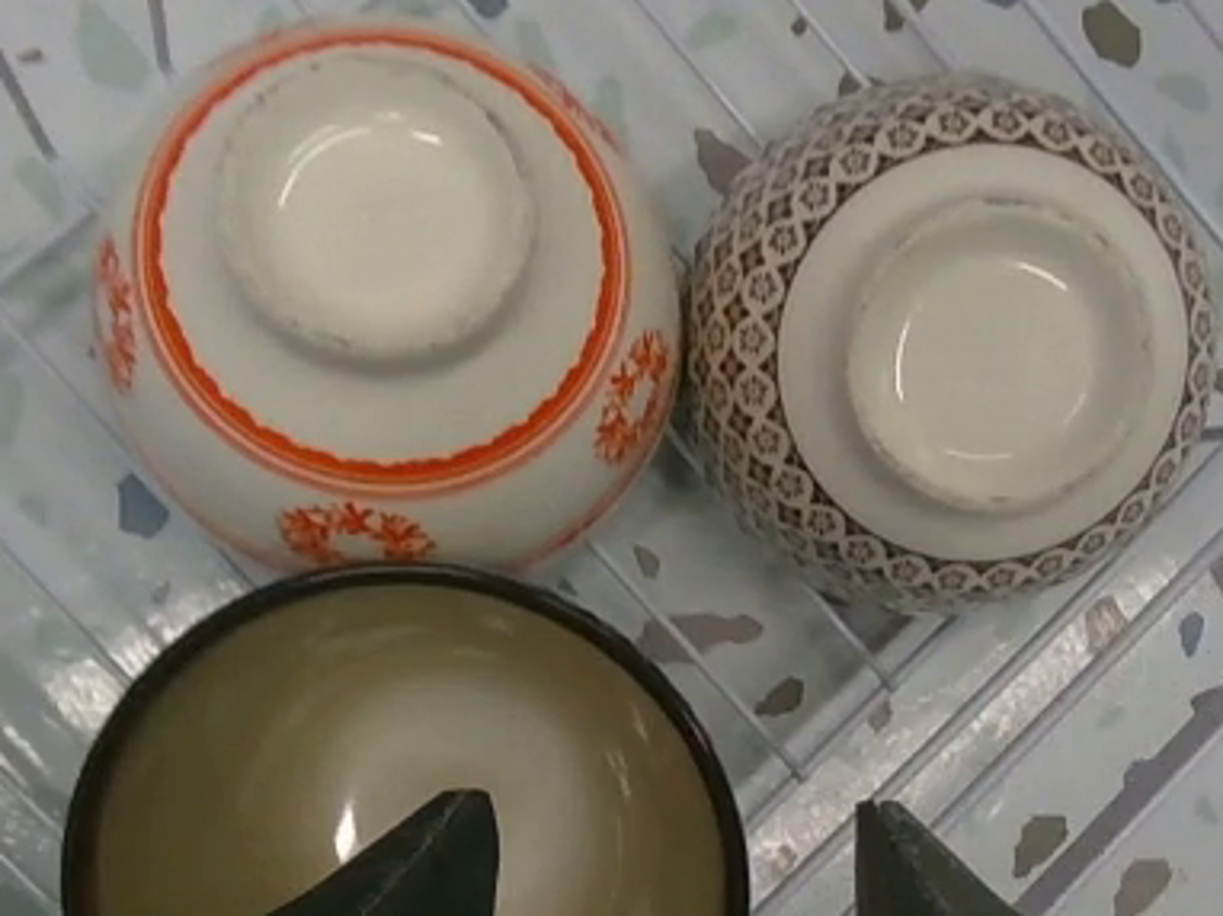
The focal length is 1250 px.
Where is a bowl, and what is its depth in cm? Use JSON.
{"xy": [388, 286], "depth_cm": 19.4}
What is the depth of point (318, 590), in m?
0.200
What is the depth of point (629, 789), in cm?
21.4
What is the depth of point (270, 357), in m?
0.199
